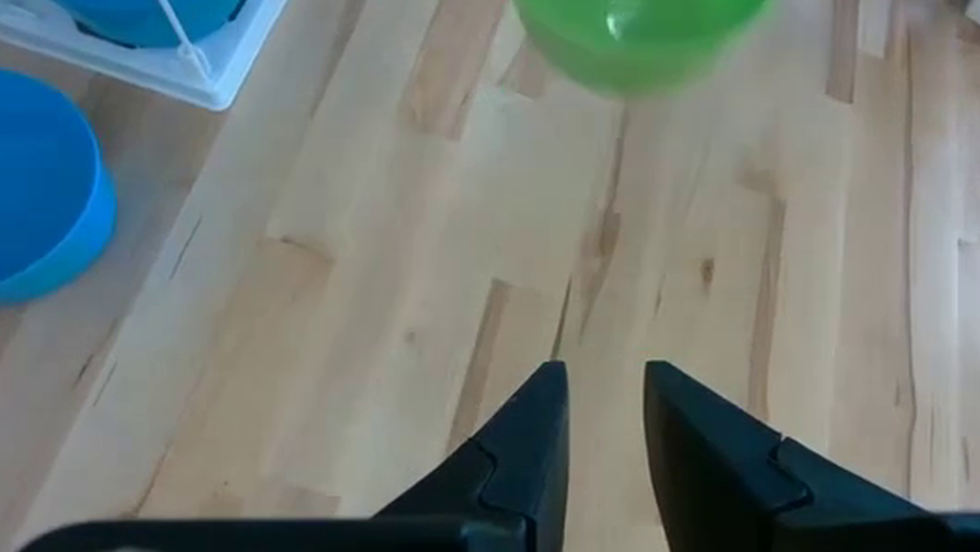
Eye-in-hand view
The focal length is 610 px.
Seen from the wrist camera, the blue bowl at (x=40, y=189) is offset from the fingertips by 28.5 cm to the left.
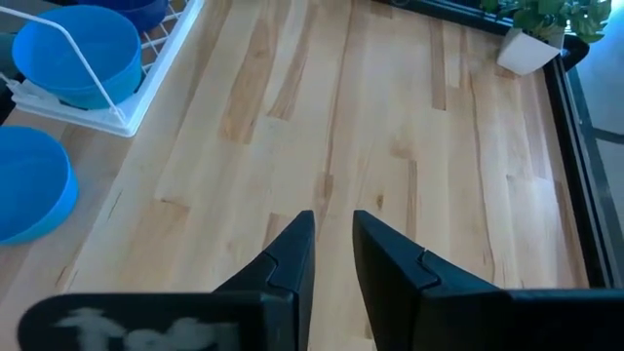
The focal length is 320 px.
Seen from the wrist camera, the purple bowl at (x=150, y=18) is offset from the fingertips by 21.5 cm to the left.
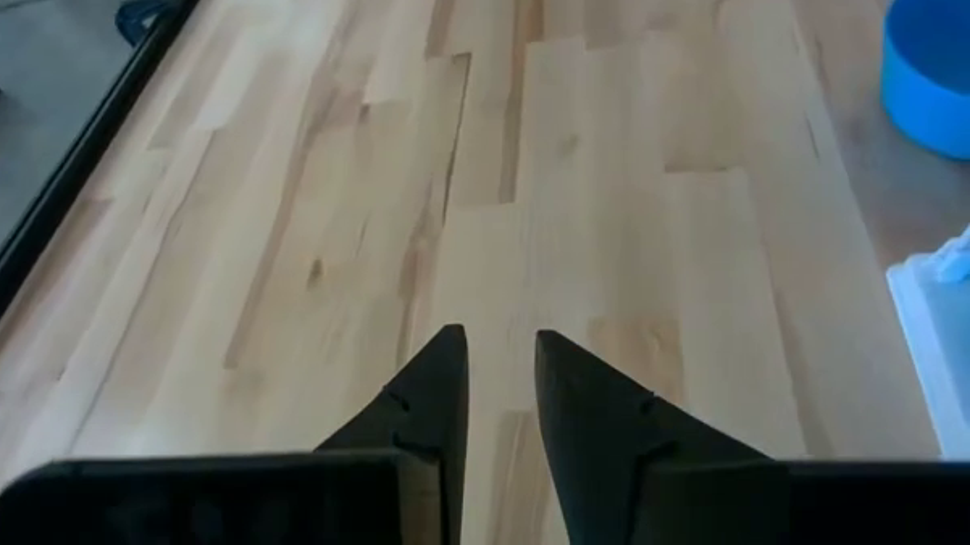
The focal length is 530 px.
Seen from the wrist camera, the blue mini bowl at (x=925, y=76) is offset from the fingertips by 20.0 cm to the right.
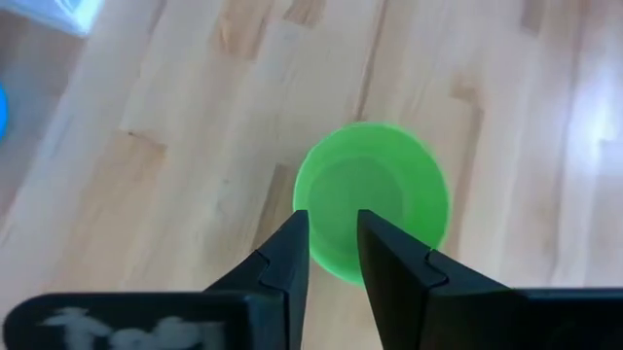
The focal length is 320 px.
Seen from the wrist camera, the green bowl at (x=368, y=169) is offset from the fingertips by 3.9 cm to the right.
